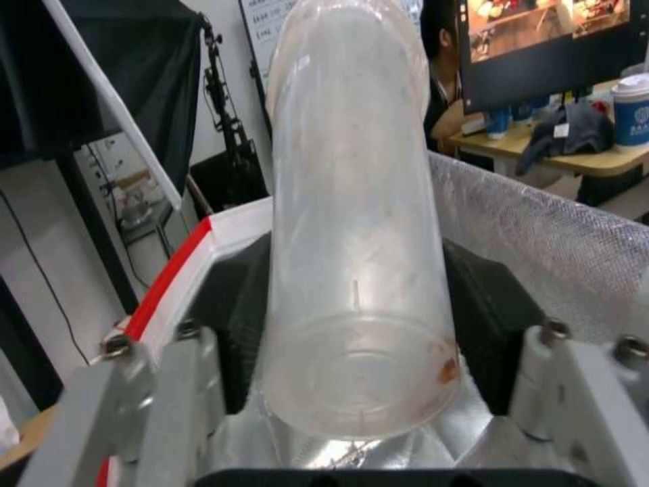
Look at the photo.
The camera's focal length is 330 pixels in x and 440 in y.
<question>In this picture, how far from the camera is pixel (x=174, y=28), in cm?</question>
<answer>It's 112.6 cm away.</answer>
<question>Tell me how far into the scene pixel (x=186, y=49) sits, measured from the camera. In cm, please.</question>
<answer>115.3 cm or so.</answer>
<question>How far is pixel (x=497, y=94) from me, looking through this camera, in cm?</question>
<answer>100.8 cm.</answer>
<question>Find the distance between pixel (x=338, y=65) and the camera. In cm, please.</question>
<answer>Its depth is about 12.7 cm.</answer>
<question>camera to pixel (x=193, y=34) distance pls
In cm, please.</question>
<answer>The camera is 117.7 cm from pixel (x=193, y=34).</answer>
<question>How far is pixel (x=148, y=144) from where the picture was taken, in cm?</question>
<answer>The depth is 103.4 cm.</answer>
